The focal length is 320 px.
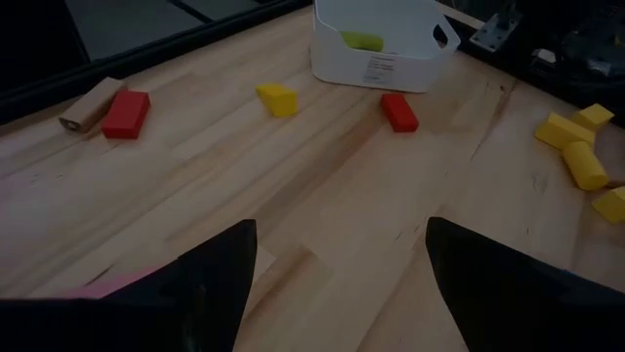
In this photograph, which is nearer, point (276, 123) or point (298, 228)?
point (298, 228)

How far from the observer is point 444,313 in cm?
26.7

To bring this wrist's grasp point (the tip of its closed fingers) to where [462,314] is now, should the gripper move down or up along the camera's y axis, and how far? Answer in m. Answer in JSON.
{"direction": "down", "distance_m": 0.018}

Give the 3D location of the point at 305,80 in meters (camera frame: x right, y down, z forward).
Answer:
(-0.013, -0.138, 0.443)

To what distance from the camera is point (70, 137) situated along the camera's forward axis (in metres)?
0.32

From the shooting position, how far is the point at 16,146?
0.30 m

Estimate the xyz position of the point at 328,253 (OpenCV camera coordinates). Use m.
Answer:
(0.012, 0.067, 0.283)

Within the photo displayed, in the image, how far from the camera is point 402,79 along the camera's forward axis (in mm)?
446

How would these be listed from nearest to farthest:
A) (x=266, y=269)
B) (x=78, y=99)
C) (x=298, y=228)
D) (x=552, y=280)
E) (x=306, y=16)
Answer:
(x=552, y=280) < (x=266, y=269) < (x=298, y=228) < (x=78, y=99) < (x=306, y=16)

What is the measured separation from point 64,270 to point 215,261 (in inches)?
9.39

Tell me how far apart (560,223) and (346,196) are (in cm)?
24.8

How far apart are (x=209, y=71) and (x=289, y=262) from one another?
0.29 m

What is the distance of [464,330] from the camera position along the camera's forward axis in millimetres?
85

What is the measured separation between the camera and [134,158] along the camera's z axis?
0.31 meters

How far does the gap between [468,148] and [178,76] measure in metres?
0.39

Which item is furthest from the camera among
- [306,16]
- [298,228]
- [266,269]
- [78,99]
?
[306,16]

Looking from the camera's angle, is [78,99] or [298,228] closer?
[298,228]

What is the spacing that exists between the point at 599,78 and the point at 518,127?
0.24 m

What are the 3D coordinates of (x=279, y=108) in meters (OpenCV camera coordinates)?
(-0.042, -0.086, 0.382)

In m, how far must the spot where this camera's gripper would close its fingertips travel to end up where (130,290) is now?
0.07

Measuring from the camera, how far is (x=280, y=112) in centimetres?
38.5

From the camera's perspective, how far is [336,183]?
336 millimetres

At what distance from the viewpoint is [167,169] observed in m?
0.31

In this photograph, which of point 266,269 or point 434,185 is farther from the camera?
point 434,185

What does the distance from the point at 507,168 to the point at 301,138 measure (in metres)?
0.26

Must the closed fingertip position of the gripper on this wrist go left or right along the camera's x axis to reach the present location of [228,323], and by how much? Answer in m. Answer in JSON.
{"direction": "left", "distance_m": 0.033}

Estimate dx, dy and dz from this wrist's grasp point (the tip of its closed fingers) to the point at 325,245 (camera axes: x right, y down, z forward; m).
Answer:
(0.000, 0.042, 0.178)
